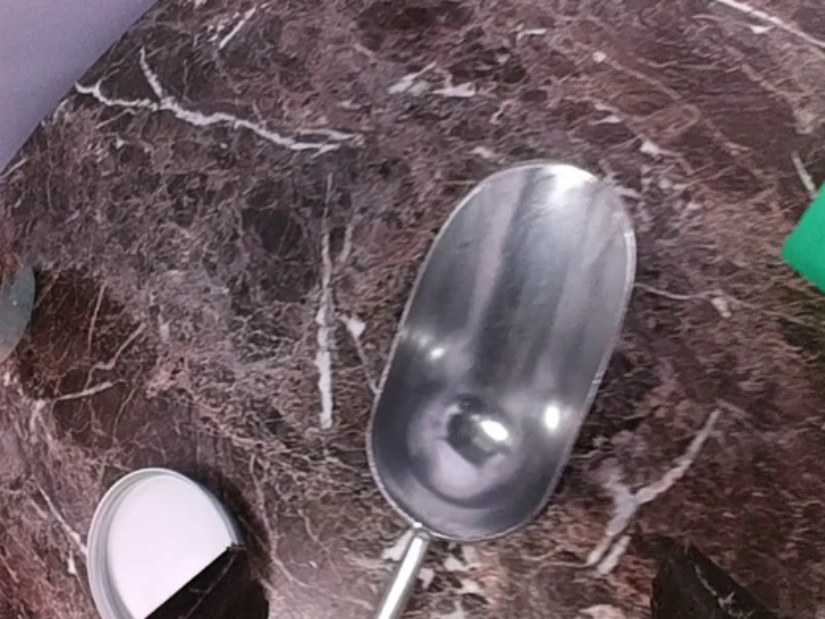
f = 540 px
[INFO] fingertip move to the metal scoop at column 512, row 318 (centimetres): right 2, up 2, forward 8
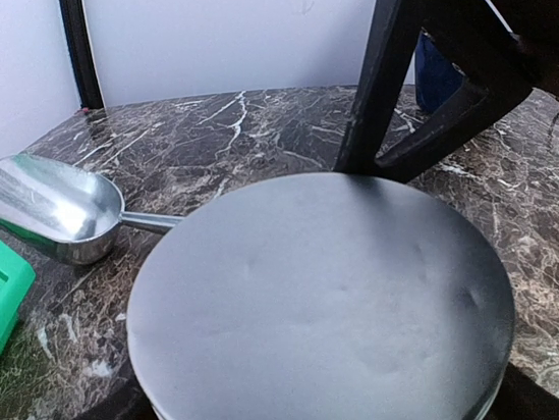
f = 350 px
[INFO] fingertip move to the silver metal scoop (centimetres): left 15, up 0, forward 8
